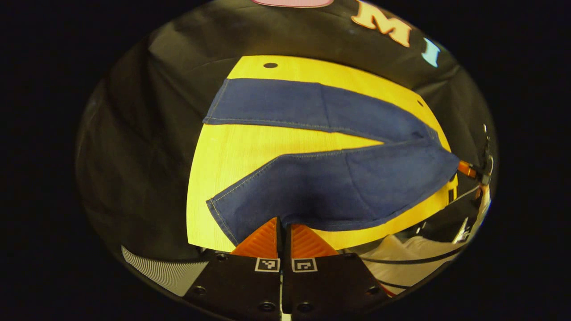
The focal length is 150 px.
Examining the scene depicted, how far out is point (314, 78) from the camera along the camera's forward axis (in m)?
0.360

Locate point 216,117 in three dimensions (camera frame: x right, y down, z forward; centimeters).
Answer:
(-14.9, -11.4, 26.8)

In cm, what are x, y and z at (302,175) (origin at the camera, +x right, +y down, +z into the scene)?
(3.0, 2.4, 24.5)

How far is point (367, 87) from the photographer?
392mm

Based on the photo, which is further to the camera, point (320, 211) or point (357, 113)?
point (357, 113)

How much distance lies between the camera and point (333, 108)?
321 mm

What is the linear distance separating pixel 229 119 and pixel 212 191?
170mm

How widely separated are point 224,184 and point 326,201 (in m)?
0.178

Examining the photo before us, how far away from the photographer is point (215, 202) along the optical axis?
0.209m

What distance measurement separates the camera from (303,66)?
14.95 inches

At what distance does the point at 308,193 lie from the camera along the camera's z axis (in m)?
0.235

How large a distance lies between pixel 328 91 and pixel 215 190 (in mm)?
396

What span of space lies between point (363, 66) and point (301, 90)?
1.327ft

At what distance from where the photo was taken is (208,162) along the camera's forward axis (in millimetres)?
235

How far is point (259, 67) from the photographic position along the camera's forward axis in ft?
1.150

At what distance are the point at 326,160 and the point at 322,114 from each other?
13.5cm

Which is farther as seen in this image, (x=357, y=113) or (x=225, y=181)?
(x=357, y=113)

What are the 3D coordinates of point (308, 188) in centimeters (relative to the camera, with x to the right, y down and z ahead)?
(4.1, 4.8, 23.8)

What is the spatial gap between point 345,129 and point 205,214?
0.342 metres

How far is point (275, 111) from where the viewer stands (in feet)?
0.963
